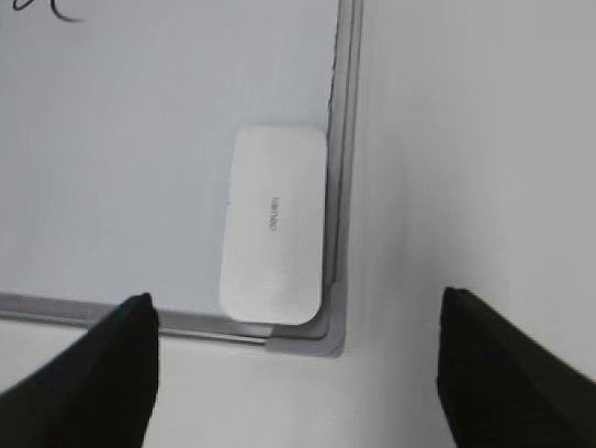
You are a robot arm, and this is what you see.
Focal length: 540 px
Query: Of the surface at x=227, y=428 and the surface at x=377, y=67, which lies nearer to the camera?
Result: The surface at x=227, y=428, by the look of it.
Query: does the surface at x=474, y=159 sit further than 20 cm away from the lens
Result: Yes.
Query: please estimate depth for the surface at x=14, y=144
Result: Its depth is about 39.4 cm.
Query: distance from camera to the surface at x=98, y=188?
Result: Around 38.0 cm.
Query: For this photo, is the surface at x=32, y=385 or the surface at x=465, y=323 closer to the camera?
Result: Going with the surface at x=32, y=385.
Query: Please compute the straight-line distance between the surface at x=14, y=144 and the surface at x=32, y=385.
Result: Close to 36.3 cm.
